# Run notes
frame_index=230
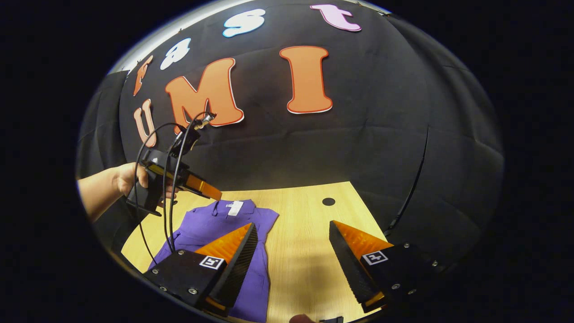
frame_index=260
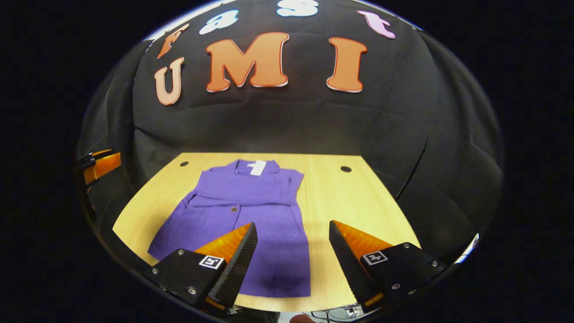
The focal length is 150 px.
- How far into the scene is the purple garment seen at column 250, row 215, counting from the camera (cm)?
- 36.7 centimeters.
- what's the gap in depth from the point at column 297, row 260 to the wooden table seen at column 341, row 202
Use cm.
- It's 18.6 centimeters deeper.
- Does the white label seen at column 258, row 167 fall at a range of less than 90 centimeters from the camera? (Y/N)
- Y
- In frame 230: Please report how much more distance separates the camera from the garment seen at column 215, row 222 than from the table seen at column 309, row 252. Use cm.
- Roughly 13.6 centimeters farther from the camera.
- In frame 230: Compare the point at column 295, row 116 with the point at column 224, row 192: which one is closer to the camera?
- The point at column 295, row 116 is closer.
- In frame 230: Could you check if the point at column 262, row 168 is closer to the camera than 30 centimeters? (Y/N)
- N
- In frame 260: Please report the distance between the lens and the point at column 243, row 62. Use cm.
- 41.3 centimeters, roughly.
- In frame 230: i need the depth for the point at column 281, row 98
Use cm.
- I'd say 44.0 centimeters.
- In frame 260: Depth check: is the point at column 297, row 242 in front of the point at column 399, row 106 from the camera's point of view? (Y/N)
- Y
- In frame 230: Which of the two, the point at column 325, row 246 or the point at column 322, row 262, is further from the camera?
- The point at column 325, row 246 lies farther out.
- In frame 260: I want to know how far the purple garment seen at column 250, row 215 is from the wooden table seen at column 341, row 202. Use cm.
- About 28.6 centimeters, straight-line.
